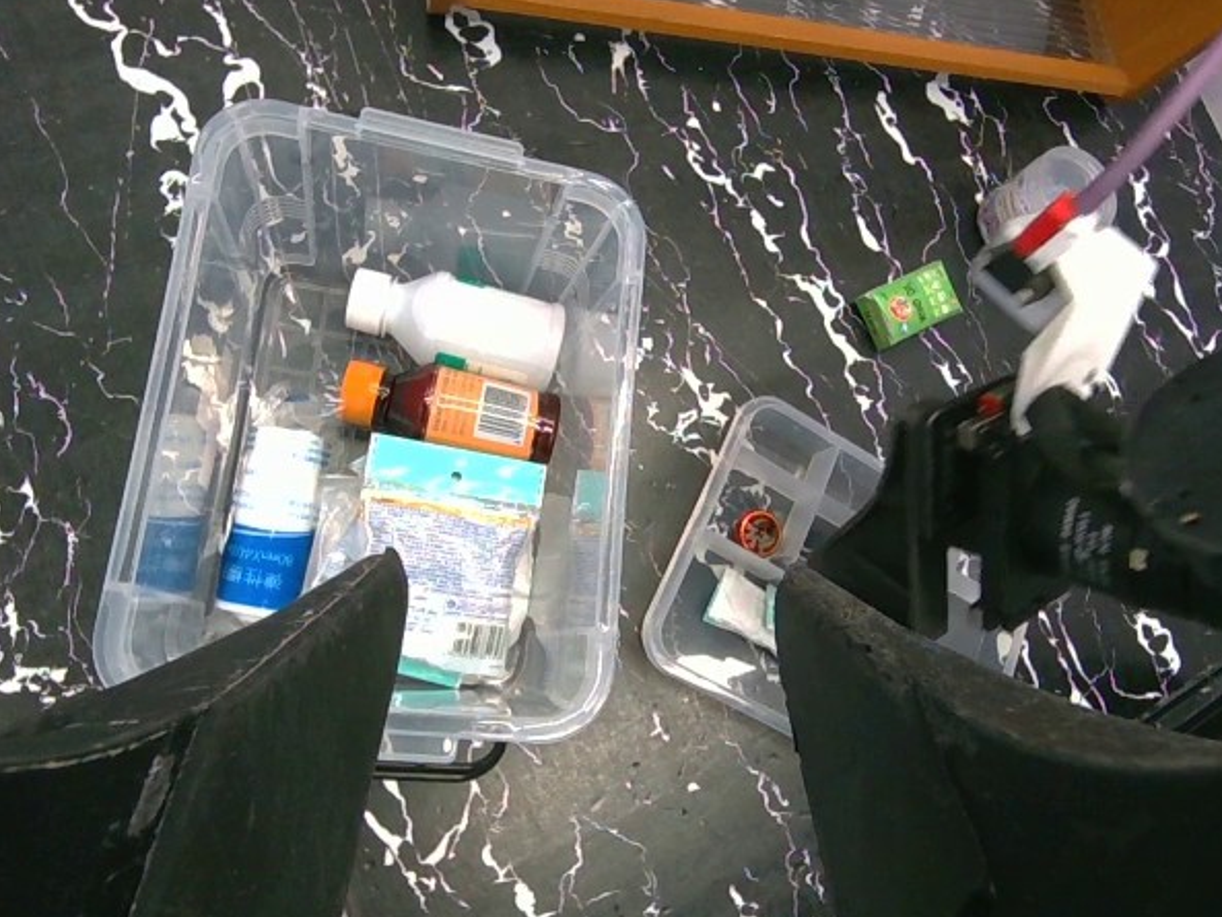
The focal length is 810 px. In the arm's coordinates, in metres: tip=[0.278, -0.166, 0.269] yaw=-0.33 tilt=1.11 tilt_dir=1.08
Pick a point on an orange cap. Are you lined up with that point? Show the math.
Orange cap: at (359, 392)
Spot straight below the gripper: (445, 620)
Offset right in the picture ~ -0.042 m
Offset up in the picture ~ 0.100 m
Picture right, in the arm's axes = (cos(yaw), sin(yaw)) = (cos(-0.33), sin(-0.33)) = (0.946, -0.324)
Picture up, in the arm's axes = (-sin(yaw), cos(yaw)) = (0.324, 0.946)
Move = offset right * picture right + offset up * picture up = -0.042 * (0.946, -0.324) + 0.100 * (0.324, 0.946) = (-0.007, 0.108) m
New position = tip + move = (0.278, -0.166) + (-0.007, 0.108) = (0.271, -0.058) m
Distance to move = sqrt((-0.007)**2 + 0.108**2) = 0.108 m
Lined up (within 0.02 m)? 0.108 >= 0.02, so no
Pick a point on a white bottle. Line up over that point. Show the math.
White bottle: at (507, 334)
Spot straight below the gripper: (445, 620)
Offset right in the picture ~ 0.023 m
Offset up in the picture ~ 0.130 m
Picture right, in the arm's axes = (cos(yaw), sin(yaw)) = (cos(-0.33), sin(-0.33)) = (0.946, -0.324)
Picture up, in the arm's axes = (-sin(yaw), cos(yaw)) = (0.324, 0.946)
Move = offset right * picture right + offset up * picture up = 0.023 * (0.946, -0.324) + 0.130 * (0.324, 0.946) = (0.064, 0.116) m
New position = tip + move = (0.278, -0.166) + (0.064, 0.116) = (0.342, -0.050) m
Distance to move = sqrt(0.064**2 + 0.116**2) = 0.132 m
Lined up to begin with (within 0.02 m)? 0.132 >= 0.02, so no
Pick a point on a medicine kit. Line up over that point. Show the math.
Medicine kit: at (396, 336)
Spot straight below the gripper: (445, 620)
Offset right in the picture ~ -0.026 m
Offset up in the picture ~ 0.133 m
Picture right, in the arm's axes = (cos(yaw), sin(yaw)) = (cos(-0.33), sin(-0.33)) = (0.946, -0.324)
Picture up, in the arm's axes = (-sin(yaw), cos(yaw)) = (0.324, 0.946)
Move = offset right * picture right + offset up * picture up = -0.026 * (0.946, -0.324) + 0.133 * (0.324, 0.946) = (0.018, 0.134) m
New position = tip + move = (0.278, -0.166) + (0.018, 0.134) = (0.296, -0.032) m
Distance to move = sqrt(0.018**2 + 0.134**2) = 0.135 m
Lined up to begin with (within 0.02 m)? 0.135 >= 0.02, so no
